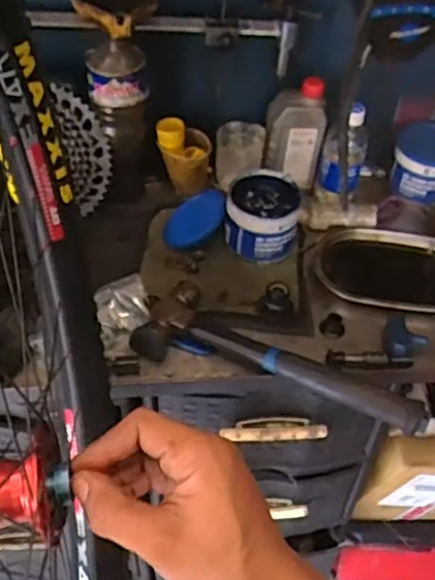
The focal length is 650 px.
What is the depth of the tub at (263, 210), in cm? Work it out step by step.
Endpoints: (263, 169), (263, 263)
Physical size: about 13.1 cm
Apparent size = 263 - 169 = 94 px
Distance from the camera = focal length * physical size / apparent size = 650 * 13.1 / 94 = 90.6 cm
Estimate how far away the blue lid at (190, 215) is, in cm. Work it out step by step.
Endpoints: (167, 245), (224, 195)
Physical size: about 10.8 cm
Apparent size = sqrt((224 - 167)^2 + (245 - 195)^2) = 76 px
Distance from the camera = focal length * physical size / apparent size = 650 * 10.8 / 76 = 92.4 cm
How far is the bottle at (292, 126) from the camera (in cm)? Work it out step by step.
Endpoints: (318, 76), (291, 180)
Physical size: about 15.7 cm
Apparent size = sqrt((318 - 291)^2 + (180 - 76)^2) = 107 px
Distance from the camera = focal length * physical size / apparent size = 650 * 15.7 / 107 = 95.4 cm
